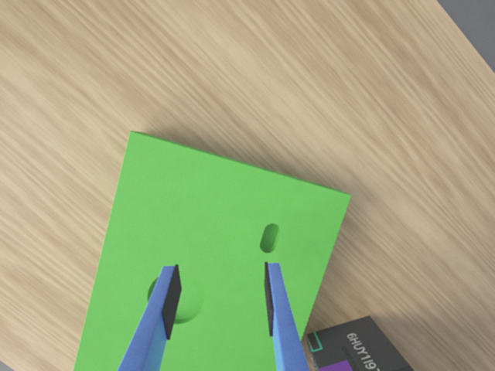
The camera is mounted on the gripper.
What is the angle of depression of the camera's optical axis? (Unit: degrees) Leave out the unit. 81
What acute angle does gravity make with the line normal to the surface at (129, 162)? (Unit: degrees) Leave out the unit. 0
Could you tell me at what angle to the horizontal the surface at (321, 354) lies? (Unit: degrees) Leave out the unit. 90
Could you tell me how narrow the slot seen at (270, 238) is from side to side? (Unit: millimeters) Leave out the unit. 11
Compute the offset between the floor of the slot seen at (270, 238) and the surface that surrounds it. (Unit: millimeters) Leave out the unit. 7
